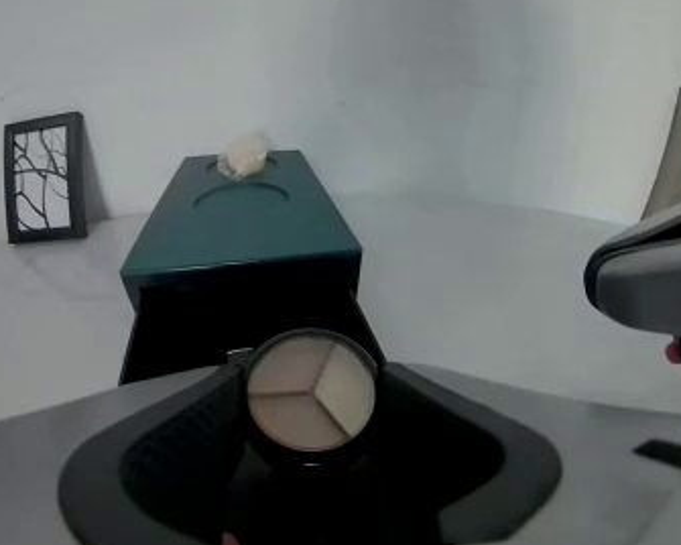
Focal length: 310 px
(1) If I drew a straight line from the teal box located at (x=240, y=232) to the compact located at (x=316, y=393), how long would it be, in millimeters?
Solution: 132 millimeters
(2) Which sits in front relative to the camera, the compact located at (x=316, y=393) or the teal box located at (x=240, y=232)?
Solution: the compact
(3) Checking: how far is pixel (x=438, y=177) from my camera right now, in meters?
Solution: 0.45 meters
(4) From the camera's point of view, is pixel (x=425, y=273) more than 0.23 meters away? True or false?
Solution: true
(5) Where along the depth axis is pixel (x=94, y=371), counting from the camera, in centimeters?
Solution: 18 centimeters
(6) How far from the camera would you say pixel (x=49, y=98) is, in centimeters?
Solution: 23 centimeters
